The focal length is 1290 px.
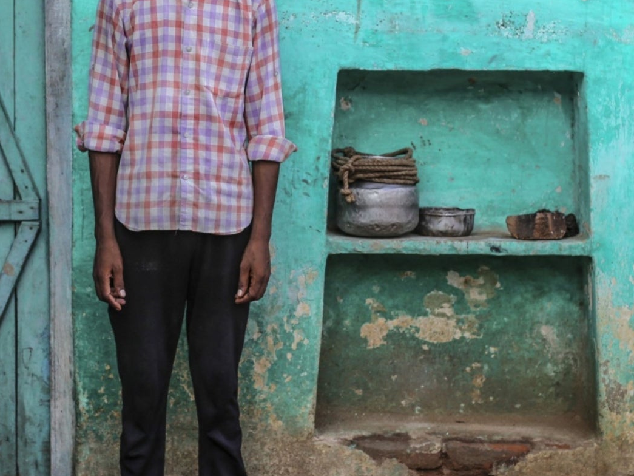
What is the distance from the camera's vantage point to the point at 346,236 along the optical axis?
4302 millimetres

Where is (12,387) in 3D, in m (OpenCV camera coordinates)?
(-1.03, 0.51, 4.36)

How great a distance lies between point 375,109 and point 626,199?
33.9 inches

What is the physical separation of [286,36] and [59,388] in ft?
4.56

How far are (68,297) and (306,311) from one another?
78cm

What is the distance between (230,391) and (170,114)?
820mm

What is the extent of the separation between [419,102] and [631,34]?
2.33ft

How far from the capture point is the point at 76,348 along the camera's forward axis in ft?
13.8

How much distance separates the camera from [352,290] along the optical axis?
4423 mm

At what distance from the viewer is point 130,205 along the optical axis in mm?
3652

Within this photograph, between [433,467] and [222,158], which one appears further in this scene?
[433,467]

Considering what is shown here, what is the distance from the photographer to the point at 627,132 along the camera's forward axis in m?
4.27

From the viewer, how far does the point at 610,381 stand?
434 cm

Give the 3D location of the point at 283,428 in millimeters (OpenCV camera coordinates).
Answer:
(-112, 620, 4273)

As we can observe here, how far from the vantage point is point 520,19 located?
420cm

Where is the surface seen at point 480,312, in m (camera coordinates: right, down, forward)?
(0.55, 0.25, 4.47)

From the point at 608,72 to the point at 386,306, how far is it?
106 cm

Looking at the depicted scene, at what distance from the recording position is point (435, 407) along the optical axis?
4.50 m

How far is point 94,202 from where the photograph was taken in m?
3.71
